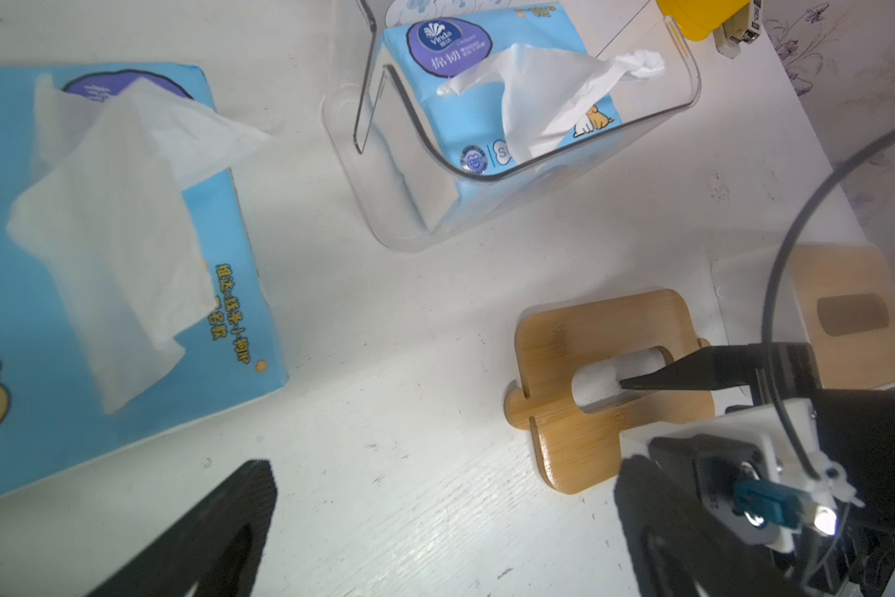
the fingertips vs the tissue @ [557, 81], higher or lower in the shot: Lower.
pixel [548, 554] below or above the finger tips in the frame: Below.
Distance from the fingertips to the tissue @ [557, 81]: 173 millimeters.
